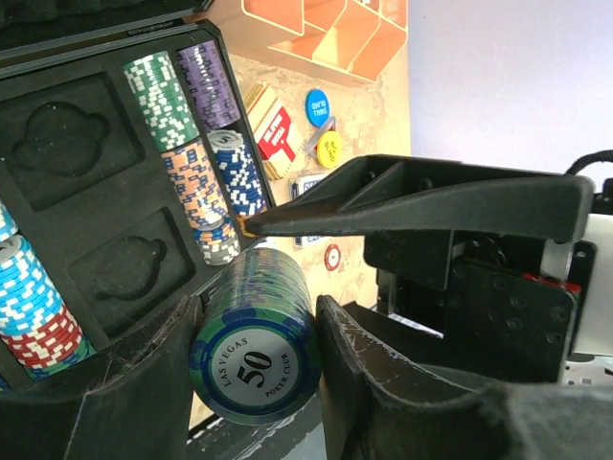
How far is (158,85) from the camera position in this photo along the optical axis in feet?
0.980

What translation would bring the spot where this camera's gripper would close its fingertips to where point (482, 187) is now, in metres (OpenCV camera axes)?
(0.081, -0.042, 0.007)

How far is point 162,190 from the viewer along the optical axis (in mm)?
323

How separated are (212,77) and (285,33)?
9.9 cm

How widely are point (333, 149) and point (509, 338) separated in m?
0.435

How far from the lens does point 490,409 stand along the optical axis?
37 millimetres

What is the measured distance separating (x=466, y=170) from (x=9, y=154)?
26.5cm

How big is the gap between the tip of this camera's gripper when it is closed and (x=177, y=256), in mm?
225

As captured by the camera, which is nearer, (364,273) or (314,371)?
(314,371)

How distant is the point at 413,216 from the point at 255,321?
78 millimetres

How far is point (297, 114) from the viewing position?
0.539 metres

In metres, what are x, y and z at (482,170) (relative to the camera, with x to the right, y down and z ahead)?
(0.070, -0.024, 0.169)

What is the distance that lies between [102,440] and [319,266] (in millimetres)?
541

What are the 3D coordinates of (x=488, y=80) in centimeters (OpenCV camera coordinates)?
(32.1, -26.6, 75.1)

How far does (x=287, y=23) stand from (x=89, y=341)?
33.4 cm

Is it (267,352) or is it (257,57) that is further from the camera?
(257,57)

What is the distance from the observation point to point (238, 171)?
377 mm

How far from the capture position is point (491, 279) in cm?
18.1

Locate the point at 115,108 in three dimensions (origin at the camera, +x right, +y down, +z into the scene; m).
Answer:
(-0.143, -0.091, 0.299)

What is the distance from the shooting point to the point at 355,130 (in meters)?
0.658

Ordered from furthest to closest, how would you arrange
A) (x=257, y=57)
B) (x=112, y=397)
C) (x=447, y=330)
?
(x=257, y=57)
(x=447, y=330)
(x=112, y=397)

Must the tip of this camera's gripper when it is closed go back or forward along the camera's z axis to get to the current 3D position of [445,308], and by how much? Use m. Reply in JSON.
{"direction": "forward", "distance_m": 0.052}

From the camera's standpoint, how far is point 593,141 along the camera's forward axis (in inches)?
26.98

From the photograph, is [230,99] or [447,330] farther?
[230,99]

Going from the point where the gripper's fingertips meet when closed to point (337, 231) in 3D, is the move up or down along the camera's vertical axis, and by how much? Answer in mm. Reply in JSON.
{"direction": "up", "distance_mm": 26}

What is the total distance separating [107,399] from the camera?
0.205 feet

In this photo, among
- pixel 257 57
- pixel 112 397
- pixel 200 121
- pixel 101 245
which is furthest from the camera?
pixel 257 57
